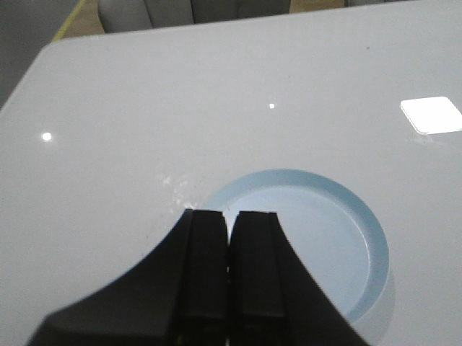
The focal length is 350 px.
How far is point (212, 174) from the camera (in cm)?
43.3
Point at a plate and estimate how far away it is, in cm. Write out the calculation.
Location: (336, 234)
Opposite edges: (245, 176), (384, 283)
Size in pixels = √((384 − 245)² + (283 − 176)²) = 175 px
Actual size ≈ 18.4 cm
Depth = focal length × actual size ÷ size in pixels = 350 × 18.4 ÷ 175 = 36.8 cm
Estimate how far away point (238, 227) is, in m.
0.106
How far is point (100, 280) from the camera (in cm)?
34.6
